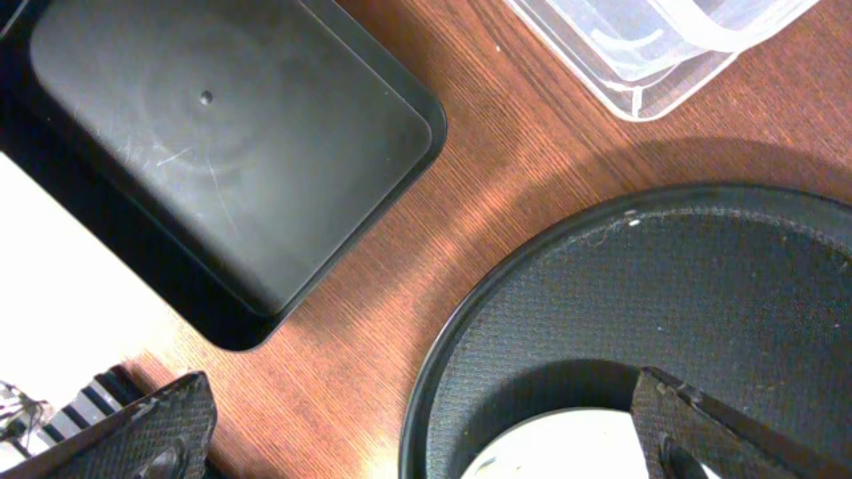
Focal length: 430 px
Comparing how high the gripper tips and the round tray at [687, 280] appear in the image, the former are lower.
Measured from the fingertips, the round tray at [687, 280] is 23.2cm away.
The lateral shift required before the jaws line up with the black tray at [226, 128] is 12.6cm to the left.
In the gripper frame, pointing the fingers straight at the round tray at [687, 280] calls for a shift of 16.0cm to the right and 6.5cm down.
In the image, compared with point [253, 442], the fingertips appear higher.
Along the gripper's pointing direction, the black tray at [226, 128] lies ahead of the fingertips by 20.4cm.
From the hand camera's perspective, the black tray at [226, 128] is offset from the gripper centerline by 1.7cm up.
